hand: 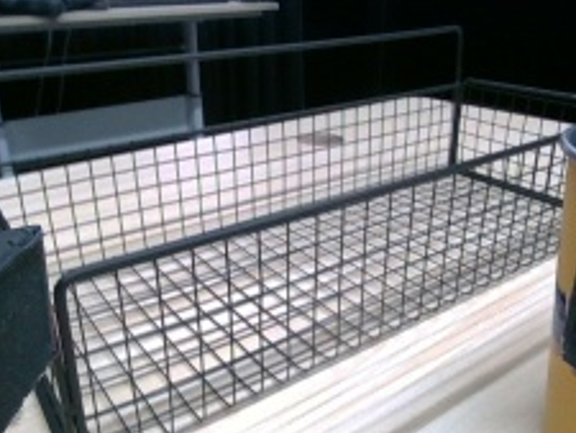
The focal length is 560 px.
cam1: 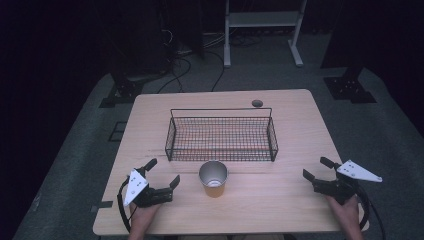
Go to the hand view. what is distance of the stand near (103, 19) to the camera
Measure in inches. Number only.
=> 61.8
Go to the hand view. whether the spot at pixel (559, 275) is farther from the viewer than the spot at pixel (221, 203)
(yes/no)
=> no
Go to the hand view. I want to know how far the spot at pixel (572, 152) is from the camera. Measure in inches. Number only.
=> 6.2
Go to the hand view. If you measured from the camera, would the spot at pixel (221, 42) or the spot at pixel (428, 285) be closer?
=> spot at pixel (428, 285)
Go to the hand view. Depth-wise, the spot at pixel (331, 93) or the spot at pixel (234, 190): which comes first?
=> spot at pixel (234, 190)
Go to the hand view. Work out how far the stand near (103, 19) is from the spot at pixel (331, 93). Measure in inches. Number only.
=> 28.1
